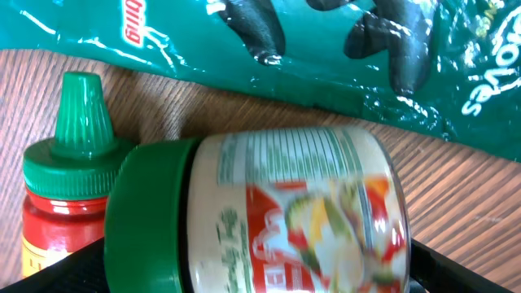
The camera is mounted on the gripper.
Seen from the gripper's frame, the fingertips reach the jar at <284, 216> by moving 1 cm right, 3 cm up and 2 cm back.
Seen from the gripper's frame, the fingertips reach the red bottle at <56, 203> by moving 7 cm left, 1 cm up and 1 cm forward.
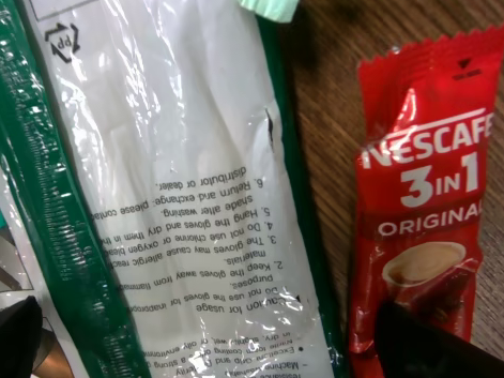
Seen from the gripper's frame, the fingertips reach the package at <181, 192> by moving 1 cm left, 4 cm up and 0 cm forward.
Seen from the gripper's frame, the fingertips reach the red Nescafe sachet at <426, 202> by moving 5 cm right, 4 cm up and 0 cm back.
